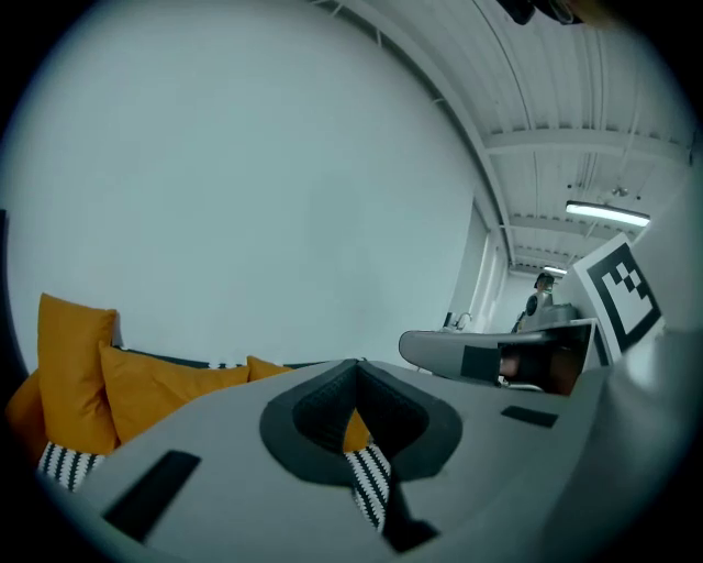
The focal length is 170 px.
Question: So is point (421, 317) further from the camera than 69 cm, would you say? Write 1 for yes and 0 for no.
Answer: 1

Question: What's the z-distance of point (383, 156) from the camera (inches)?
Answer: 28.9 in

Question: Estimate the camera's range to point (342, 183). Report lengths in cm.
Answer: 65.0 cm

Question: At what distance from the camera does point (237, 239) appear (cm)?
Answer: 48.2 cm

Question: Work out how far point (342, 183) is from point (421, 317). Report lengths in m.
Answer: 1.095 m

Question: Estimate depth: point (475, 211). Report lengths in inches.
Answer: 76.2 in

